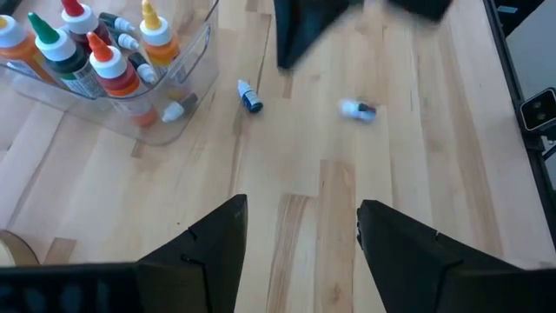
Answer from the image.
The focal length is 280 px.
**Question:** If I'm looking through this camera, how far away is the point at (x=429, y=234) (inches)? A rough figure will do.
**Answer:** 3

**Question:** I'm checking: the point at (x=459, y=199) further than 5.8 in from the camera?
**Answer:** Yes

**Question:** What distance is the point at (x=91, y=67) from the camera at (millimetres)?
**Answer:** 302

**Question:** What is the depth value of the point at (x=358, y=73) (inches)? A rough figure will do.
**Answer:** 16

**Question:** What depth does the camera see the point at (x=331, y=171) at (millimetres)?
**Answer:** 338

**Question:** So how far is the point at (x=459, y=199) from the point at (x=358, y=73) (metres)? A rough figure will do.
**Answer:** 0.21

